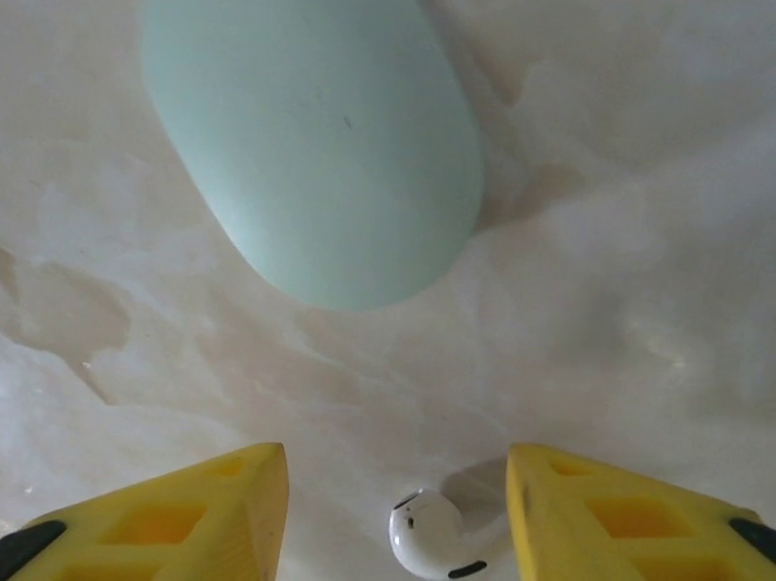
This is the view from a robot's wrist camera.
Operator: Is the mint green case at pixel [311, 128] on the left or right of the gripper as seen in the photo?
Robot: left
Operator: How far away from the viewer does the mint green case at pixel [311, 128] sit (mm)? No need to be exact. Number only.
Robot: 70
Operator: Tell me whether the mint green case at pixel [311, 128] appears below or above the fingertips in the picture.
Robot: above
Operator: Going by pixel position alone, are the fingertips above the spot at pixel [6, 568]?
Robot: yes
